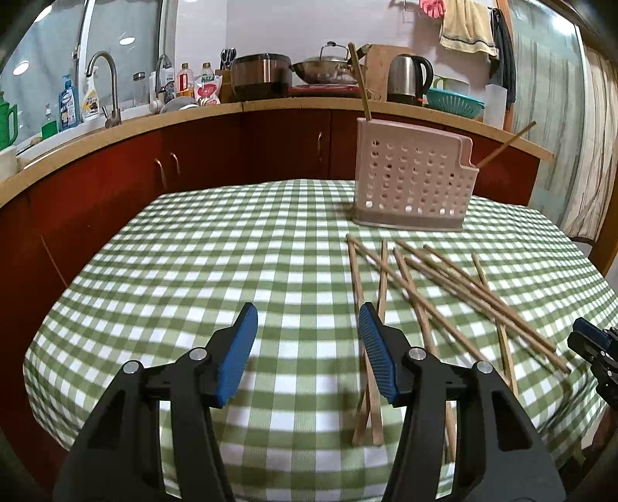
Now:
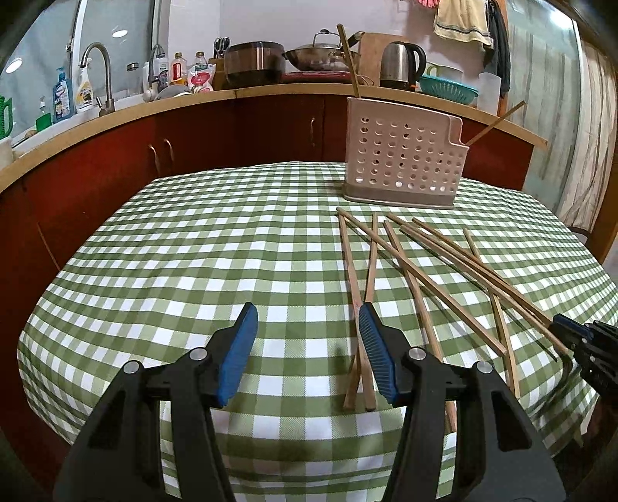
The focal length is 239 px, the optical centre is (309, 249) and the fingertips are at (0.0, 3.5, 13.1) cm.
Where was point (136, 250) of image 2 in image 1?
[144, 274]
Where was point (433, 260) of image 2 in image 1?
[442, 290]
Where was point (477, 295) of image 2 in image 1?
[484, 325]
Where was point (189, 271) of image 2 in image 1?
[199, 301]
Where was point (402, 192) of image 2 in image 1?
[412, 216]
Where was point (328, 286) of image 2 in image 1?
[337, 320]
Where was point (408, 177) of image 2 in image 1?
[418, 201]
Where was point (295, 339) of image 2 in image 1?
[305, 376]
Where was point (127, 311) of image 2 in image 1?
[137, 339]
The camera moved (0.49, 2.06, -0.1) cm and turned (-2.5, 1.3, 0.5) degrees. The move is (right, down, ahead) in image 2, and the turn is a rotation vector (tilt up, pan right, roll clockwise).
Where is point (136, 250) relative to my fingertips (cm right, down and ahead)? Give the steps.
In image 1: (144, 274)
Lens distortion: too large to triangulate
Estimated depth: about 23.7 cm
Right of the camera: about -21.2 cm
Down from the camera: about 0.2 cm
Offset = (right, down, depth) - fingertips = (-21.2, 0.2, 23.7) - (0.0, 3.5, 13.1) = (-21.2, -3.3, 10.6) cm
Between the fingers? no
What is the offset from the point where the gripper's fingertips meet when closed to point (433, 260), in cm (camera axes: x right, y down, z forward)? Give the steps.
In image 1: (442, 290)
Lens distortion: too large to triangulate
Estimated depth: about 23.0 cm
Right of the camera: about 13.2 cm
Down from the camera: about 1.2 cm
Offset = (right, down, depth) - fingertips = (13.2, 1.2, 23.0) - (0.0, 3.5, 13.1) = (13.2, -2.3, 9.9) cm
Between the fingers? no
